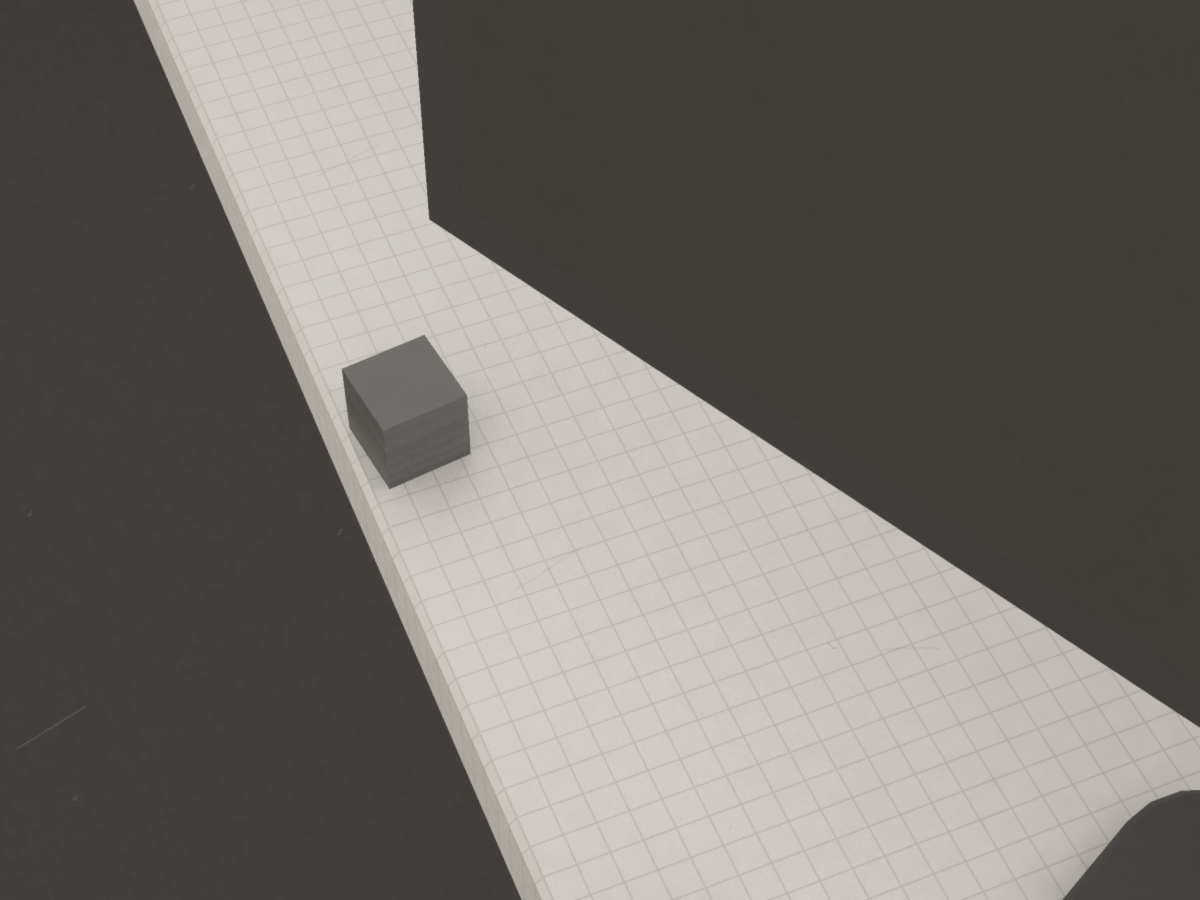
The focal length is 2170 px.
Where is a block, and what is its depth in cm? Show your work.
Position in the image: (407, 411)
Endpoints: (382, 352), (433, 469)
Apparent span = √((433 − 382)² + (469 − 352)²) = 128 px
Actual span ≈ 3.3 cm
Depth = focal length × actual span / apparent span = 2170 × 3.3 / 128 = 55.9 cm
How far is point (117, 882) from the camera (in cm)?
126.6
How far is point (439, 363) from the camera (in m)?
0.56
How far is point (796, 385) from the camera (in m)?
0.36
